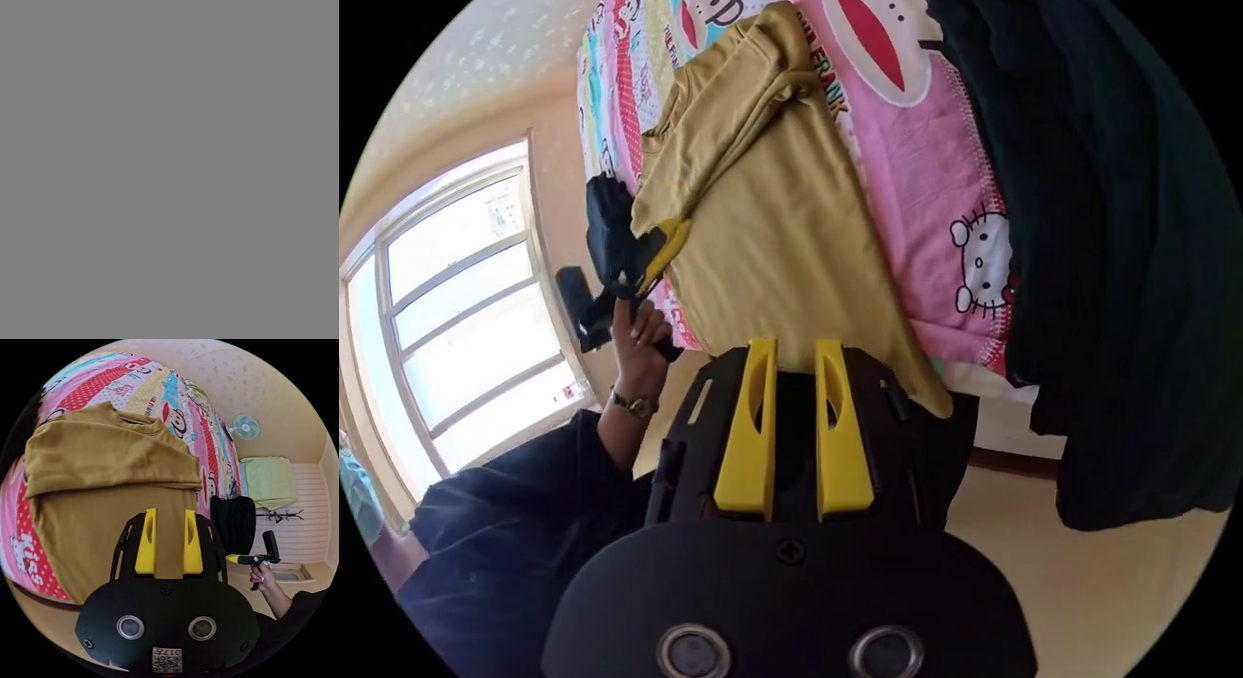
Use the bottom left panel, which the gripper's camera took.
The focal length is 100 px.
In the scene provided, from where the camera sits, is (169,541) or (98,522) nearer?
(98,522)

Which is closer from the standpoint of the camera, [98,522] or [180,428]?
[98,522]

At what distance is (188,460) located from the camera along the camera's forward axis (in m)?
0.322

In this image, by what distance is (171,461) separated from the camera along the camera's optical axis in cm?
26.8

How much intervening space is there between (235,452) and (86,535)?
5.245ft

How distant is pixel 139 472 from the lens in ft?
0.634

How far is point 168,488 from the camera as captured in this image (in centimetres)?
26.1

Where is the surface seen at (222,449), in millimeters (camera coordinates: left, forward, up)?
(-441, 688, 527)

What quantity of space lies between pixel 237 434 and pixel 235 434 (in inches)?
1.60

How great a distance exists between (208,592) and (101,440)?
269 millimetres

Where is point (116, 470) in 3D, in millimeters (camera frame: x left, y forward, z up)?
(104, 163, 79)

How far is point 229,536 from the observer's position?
38.8 cm

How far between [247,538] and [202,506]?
10.10 inches

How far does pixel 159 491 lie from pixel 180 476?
88 mm

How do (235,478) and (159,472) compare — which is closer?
(159,472)

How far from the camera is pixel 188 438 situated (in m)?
0.380

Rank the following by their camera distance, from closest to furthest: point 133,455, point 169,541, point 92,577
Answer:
point 92,577 → point 133,455 → point 169,541

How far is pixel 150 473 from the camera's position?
215 millimetres

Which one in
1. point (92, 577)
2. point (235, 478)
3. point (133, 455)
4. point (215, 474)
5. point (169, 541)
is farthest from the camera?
point (235, 478)

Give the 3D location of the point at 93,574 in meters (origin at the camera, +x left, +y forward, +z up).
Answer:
(0.146, 0.129, -0.116)

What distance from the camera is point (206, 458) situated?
46.1 centimetres

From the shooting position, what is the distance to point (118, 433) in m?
0.161

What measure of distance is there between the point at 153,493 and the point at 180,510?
0.100 m
